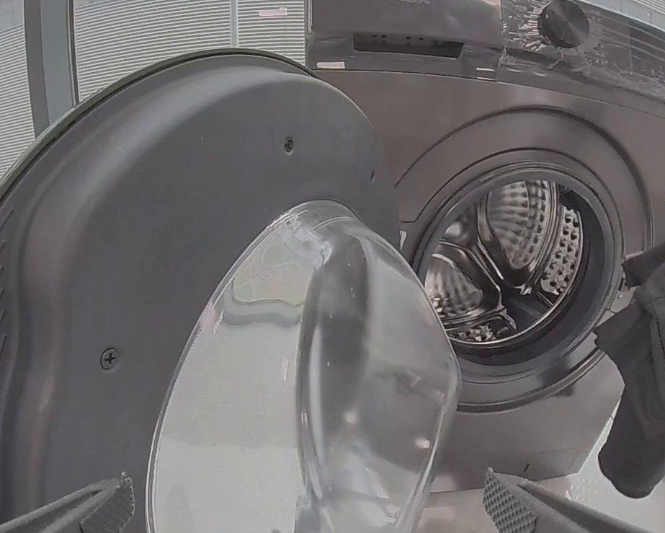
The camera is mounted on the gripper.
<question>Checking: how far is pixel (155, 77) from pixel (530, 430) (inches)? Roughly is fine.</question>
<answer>Approx. 28 inches</answer>
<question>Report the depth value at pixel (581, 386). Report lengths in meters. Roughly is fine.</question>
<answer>Approx. 0.56 meters</answer>
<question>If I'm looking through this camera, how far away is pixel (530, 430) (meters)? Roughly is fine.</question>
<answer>Approx. 0.59 meters</answer>
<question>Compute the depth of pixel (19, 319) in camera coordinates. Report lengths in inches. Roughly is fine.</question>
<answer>Approx. 3 inches</answer>
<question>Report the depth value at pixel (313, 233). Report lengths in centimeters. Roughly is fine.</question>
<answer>Approx. 20 centimeters</answer>
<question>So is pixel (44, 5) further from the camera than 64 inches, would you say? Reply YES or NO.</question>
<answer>NO</answer>
